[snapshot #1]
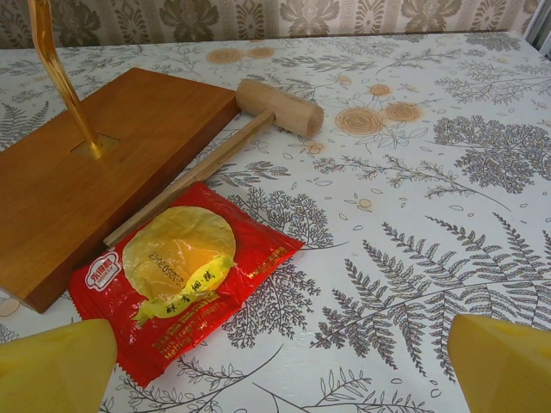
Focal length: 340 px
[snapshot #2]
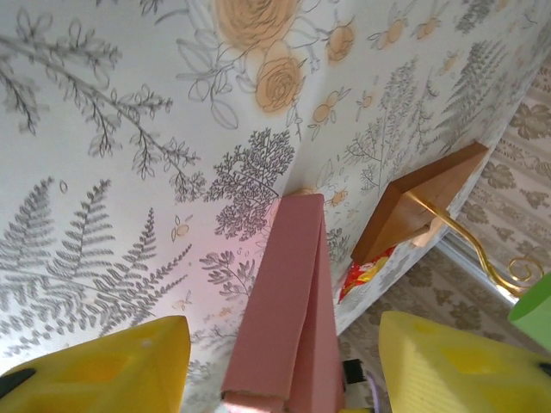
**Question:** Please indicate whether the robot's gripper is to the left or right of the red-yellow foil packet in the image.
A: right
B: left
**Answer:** B: left

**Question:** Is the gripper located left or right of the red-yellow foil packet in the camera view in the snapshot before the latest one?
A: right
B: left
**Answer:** A: right

